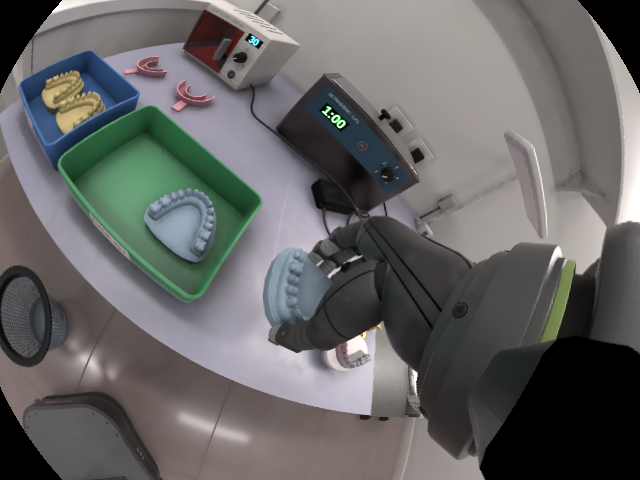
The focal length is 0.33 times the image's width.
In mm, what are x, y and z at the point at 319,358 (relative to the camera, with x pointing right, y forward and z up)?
(-1, 221, -138)

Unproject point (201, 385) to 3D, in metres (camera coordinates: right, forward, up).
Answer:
(-0.505, 0.655, -0.620)

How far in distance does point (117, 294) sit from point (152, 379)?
83.1 centimetres

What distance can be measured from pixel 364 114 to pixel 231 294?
30.2 centimetres

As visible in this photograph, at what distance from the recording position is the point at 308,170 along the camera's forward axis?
0.359 metres

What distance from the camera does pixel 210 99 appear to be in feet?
0.794

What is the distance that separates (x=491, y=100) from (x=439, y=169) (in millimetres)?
289

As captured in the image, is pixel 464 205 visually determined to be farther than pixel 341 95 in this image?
Yes

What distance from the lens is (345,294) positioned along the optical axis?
7.8 centimetres

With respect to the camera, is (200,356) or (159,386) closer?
(200,356)

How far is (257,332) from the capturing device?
0.614 ft

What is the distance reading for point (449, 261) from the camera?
0.187 feet

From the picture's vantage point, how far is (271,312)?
129mm

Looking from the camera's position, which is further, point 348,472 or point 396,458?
point 396,458

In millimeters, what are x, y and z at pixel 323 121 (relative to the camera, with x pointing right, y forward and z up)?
(6, 303, 190)

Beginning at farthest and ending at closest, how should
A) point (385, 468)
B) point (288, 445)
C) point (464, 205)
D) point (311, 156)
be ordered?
1. point (385, 468)
2. point (288, 445)
3. point (464, 205)
4. point (311, 156)

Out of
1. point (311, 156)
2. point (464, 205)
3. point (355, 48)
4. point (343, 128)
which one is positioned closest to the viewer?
point (343, 128)

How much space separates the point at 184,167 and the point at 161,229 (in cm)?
8.8

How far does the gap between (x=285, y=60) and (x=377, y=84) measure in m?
0.255

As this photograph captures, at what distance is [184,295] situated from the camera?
122mm

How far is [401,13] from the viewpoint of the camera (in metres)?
0.282

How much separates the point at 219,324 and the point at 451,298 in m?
0.183

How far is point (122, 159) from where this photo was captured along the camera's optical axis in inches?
5.49
